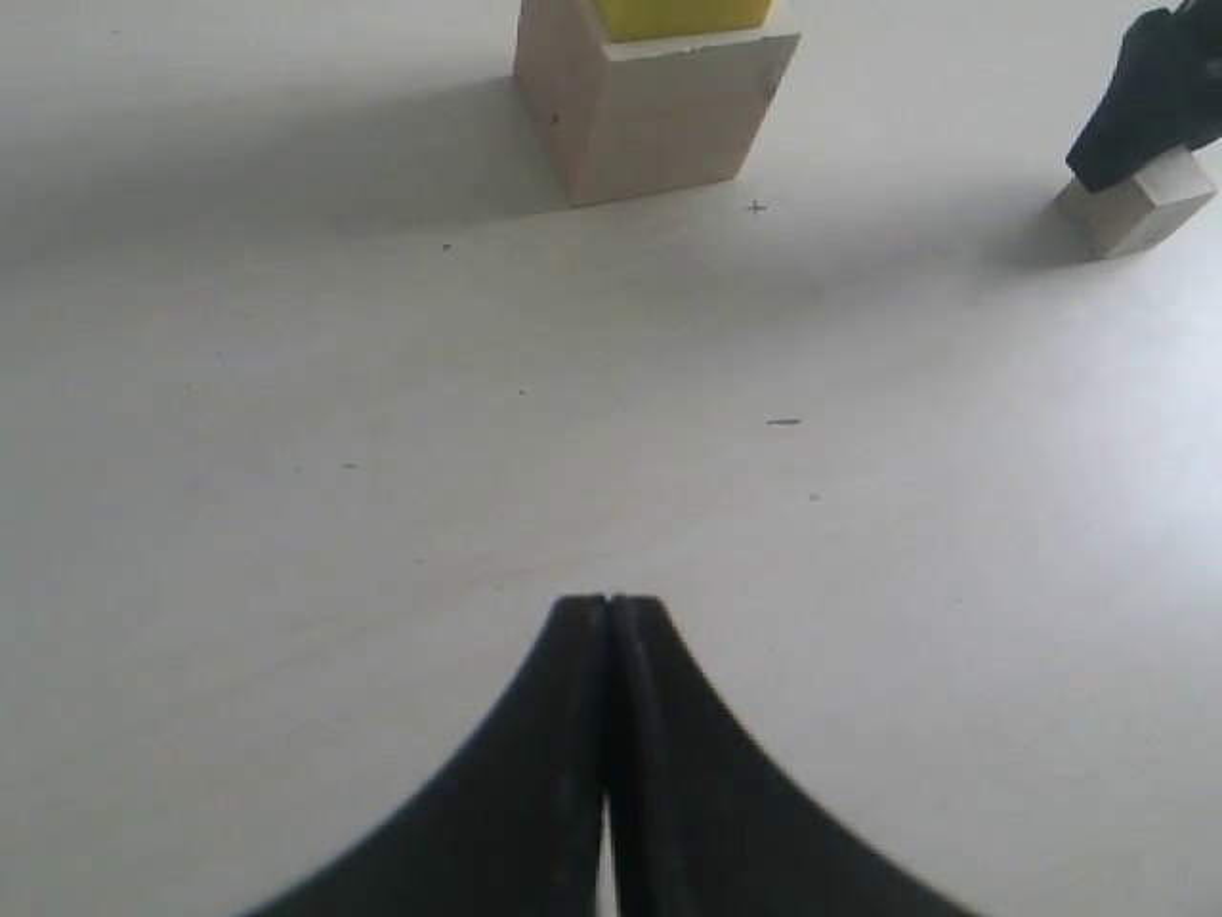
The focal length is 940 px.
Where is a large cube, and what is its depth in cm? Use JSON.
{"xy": [655, 115], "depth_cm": 36.0}
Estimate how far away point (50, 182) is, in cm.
35.5
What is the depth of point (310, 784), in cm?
27.8
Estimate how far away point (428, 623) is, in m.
0.305
